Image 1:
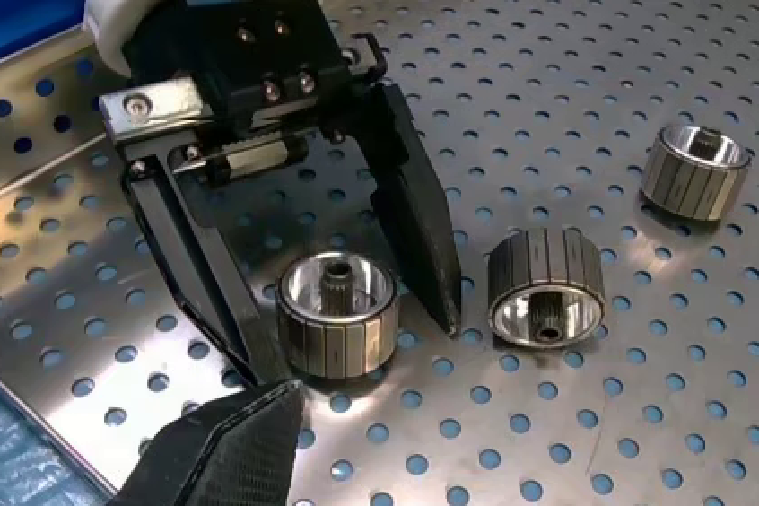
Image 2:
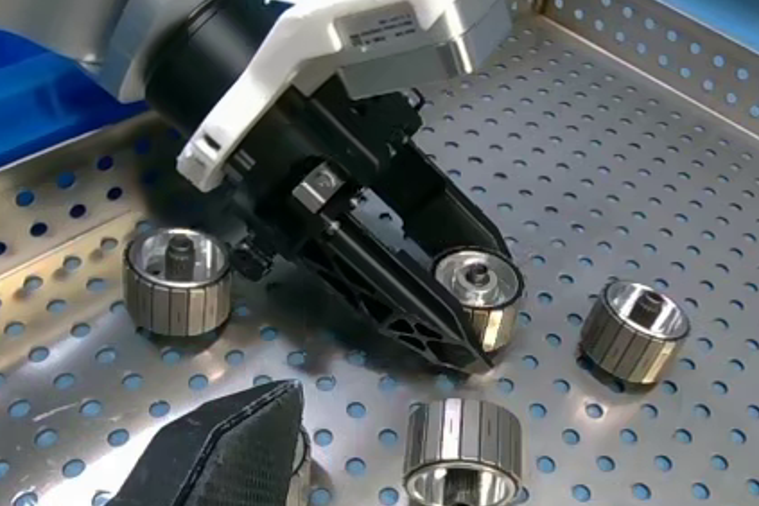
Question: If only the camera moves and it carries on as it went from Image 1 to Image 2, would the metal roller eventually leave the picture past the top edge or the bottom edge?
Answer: The bottom edge.

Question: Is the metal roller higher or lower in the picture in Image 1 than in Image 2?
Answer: Higher.

